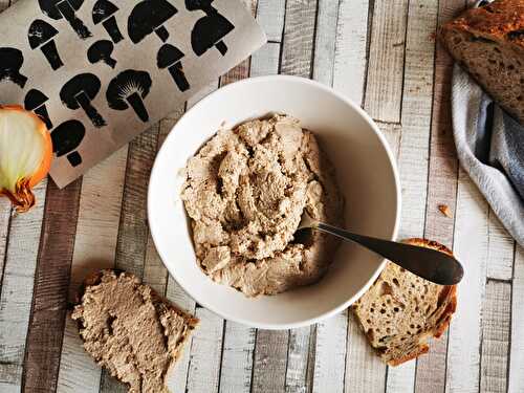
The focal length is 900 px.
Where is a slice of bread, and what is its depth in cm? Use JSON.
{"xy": [405, 310], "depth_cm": 71.7}
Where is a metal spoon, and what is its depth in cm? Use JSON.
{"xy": [400, 253], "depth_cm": 60.3}
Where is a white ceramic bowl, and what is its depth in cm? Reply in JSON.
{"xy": [353, 182], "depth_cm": 67.0}
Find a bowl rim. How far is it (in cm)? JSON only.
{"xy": [390, 160], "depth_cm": 63.3}
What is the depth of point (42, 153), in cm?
68.6
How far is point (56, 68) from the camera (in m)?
0.727
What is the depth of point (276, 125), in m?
0.656
